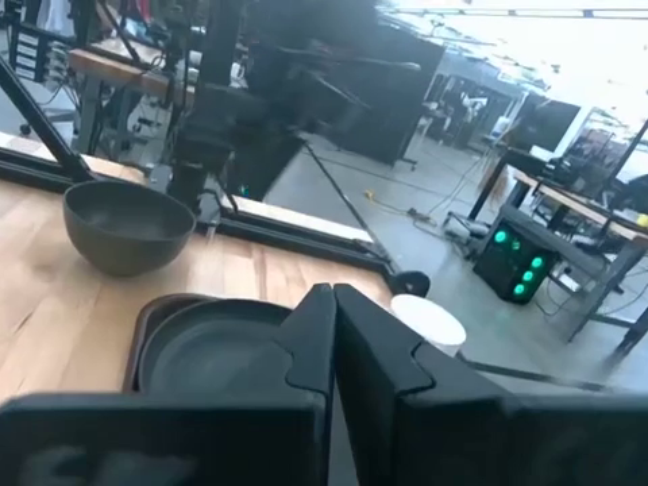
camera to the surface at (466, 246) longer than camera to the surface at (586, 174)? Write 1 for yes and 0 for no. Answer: 1
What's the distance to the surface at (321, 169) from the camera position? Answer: 4.8 m.
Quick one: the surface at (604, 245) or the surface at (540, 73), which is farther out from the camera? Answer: The surface at (540, 73).
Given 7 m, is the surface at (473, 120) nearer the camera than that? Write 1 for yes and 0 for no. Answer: 1
